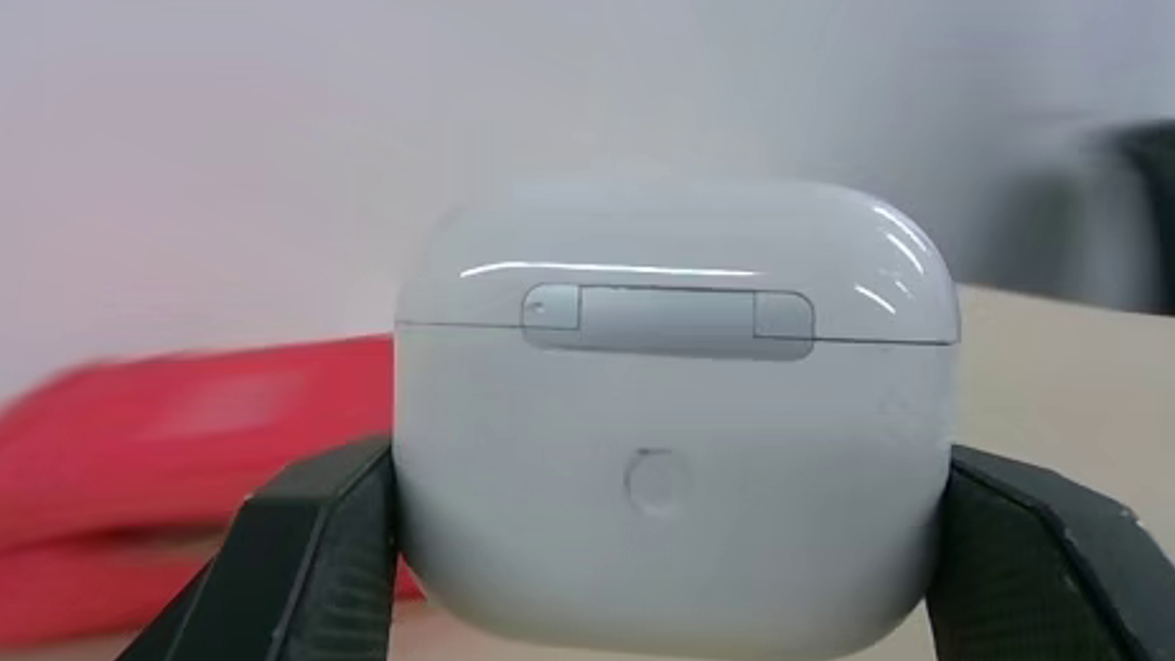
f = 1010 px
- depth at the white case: 8.9 cm
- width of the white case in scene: 5.1 cm
